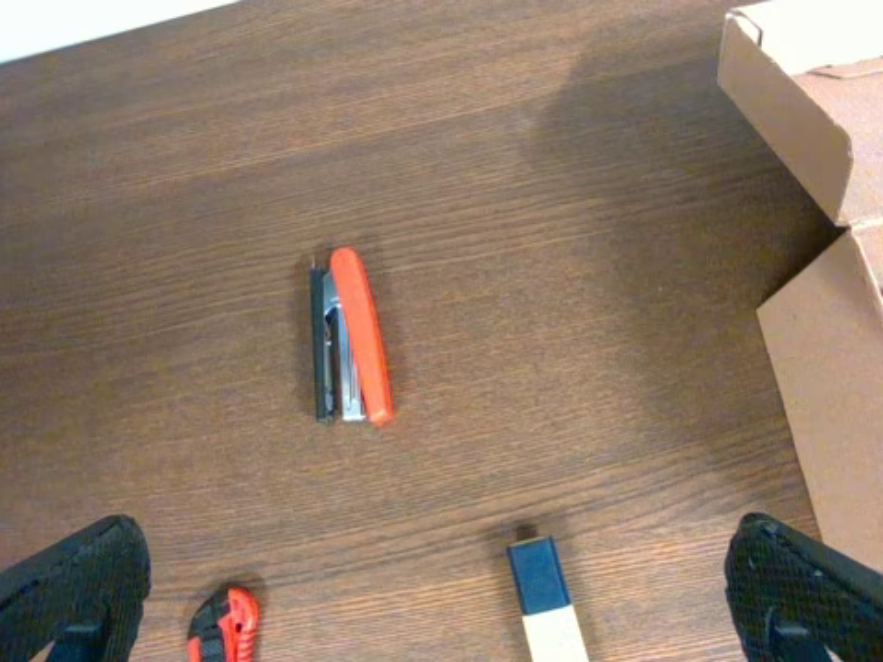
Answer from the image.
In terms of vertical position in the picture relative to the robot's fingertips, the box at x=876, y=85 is further up.
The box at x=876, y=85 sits 31.9 cm from the gripper's fingertips.
